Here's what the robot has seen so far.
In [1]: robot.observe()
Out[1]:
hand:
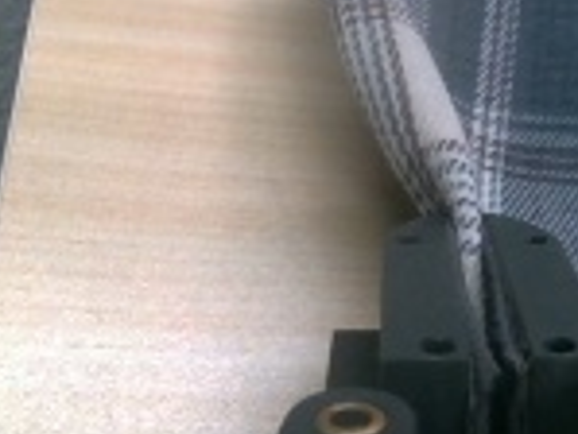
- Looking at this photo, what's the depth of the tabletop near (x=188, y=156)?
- about 5.4 inches
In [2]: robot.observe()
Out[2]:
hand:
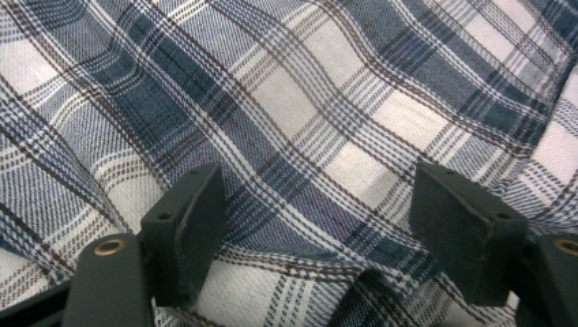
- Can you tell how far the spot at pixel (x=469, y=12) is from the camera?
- about 7.0 inches
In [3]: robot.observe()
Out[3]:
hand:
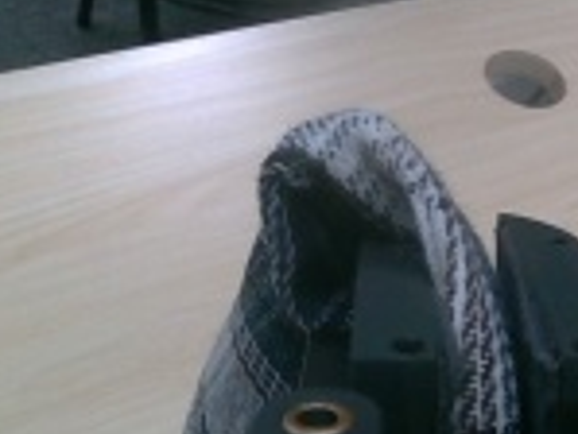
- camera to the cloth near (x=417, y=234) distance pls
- about 3.7 inches
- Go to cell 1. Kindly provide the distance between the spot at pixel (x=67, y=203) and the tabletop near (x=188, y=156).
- about 0.8 inches
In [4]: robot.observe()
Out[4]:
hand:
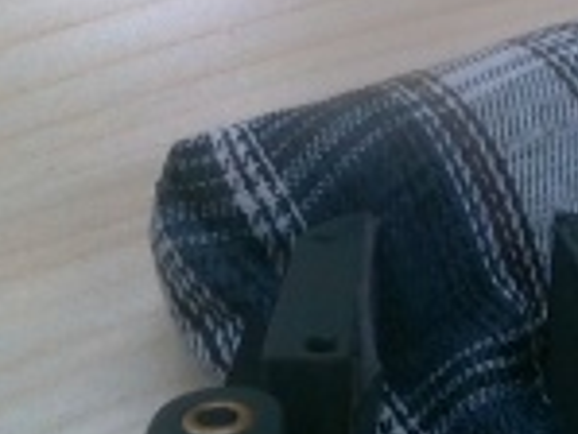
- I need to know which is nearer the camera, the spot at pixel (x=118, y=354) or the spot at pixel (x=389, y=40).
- the spot at pixel (x=118, y=354)
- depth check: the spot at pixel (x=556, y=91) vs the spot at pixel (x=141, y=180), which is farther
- the spot at pixel (x=141, y=180)
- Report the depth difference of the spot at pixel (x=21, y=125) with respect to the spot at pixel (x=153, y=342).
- about 1.1 inches
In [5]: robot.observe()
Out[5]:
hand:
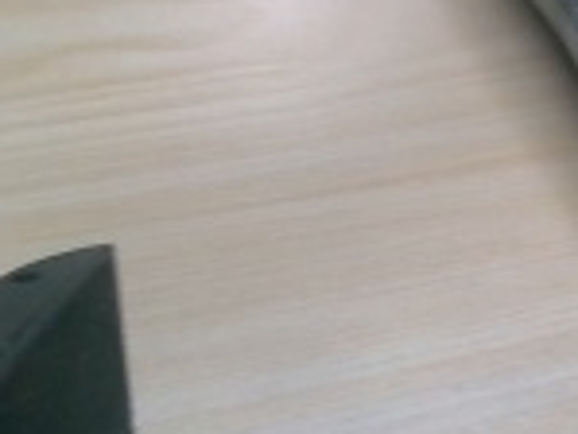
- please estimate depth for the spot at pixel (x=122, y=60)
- about 8.1 inches
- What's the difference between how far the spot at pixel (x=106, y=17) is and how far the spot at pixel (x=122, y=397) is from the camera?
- about 4.6 inches
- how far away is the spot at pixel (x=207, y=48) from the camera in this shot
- about 8.3 inches
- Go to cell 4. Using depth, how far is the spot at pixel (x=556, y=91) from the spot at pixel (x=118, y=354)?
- about 2.9 inches
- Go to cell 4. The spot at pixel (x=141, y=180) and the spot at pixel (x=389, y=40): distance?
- about 2.2 inches
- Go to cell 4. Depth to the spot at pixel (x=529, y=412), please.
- about 4.2 inches
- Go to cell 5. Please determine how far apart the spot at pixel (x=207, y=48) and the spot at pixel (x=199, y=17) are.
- about 0.5 inches
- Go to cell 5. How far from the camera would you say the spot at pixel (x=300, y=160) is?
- about 7.5 inches
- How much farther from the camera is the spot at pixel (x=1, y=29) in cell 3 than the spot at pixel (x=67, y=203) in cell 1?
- 50.7 inches
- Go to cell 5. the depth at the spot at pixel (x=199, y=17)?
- about 8.6 inches
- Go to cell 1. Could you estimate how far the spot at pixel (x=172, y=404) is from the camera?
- about 4.7 inches
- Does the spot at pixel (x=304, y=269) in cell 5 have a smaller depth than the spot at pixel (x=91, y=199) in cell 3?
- yes
